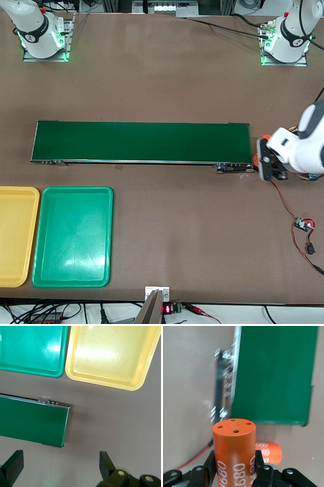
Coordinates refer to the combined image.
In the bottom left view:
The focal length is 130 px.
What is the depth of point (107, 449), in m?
0.541
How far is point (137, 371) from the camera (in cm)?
43.6
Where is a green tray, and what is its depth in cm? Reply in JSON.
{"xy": [28, 349], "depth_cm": 44.6}
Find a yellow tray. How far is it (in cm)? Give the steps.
Position in the image: (114, 356)
Endpoints: (68, 346), (151, 359)
Size in pixels = √((151 − 68)² + (359 − 346)²) = 84 px
Physical size ≈ 26.3 cm
Depth = focal length × physical size / size in pixels = 130 × 26.3 / 84 = 40.7 cm
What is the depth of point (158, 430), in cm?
50.0
